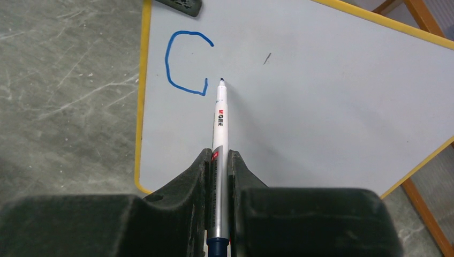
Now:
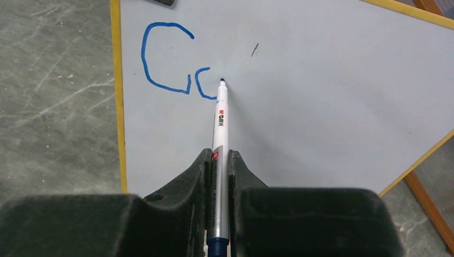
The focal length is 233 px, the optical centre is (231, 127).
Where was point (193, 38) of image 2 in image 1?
[212, 46]
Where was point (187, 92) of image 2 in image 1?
[203, 94]
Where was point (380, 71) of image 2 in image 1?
[380, 82]
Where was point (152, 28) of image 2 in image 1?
[177, 36]
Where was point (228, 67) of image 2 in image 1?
[241, 73]
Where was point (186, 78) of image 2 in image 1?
[203, 81]
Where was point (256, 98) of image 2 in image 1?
[265, 102]
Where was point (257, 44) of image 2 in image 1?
[270, 53]
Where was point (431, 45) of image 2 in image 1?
[427, 60]
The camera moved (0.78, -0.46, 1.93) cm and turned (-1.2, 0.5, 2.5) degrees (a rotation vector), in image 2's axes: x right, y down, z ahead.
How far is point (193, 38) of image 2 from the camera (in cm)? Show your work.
In image 1: (212, 46)
Lens distortion: small
Corrected for the turn = (212, 46) rotated by (1.2, -0.5, -2.5) degrees = (206, 41)
Shift in x = 206 - 193 = 13 px
Pixels from centre = 206 - 231 = -25 px
Depth = (focal length × move right - pixels from centre × move ahead) / shift = (233 × 0.78 - (-25) × 1.93) / 13 = (181.74 - (-48.25)) / 13 = 229.99 / 13 = 17.7 cm
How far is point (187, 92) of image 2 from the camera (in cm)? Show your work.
In image 1: (203, 94)
Lens distortion: small
Corrected for the turn = (203, 94) rotated by (1.2, -0.5, -2.5) degrees = (199, 90)
Shift in x = 199 - 187 = 12 px
Pixels from centre = 199 - 231 = -32 px
Depth = (focal length × move right - pixels from centre × move ahead) / shift = (233 × 0.78 - (-32) × 1.93) / 12 = (181.74 - (-61.76)) / 12 = 243.5 / 12 = 20.3 cm
